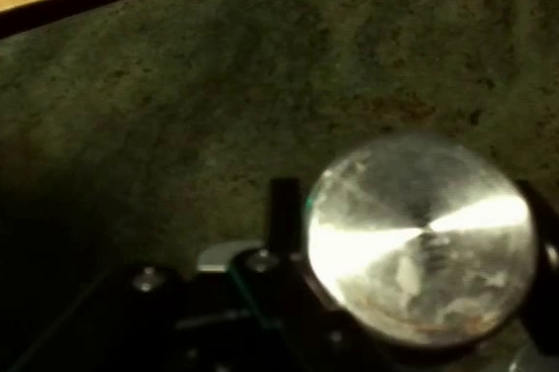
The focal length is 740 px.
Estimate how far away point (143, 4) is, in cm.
37.4
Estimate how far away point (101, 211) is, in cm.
31.8
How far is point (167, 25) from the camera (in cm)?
37.0
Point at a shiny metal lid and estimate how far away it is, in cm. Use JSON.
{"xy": [422, 257], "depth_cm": 13.8}
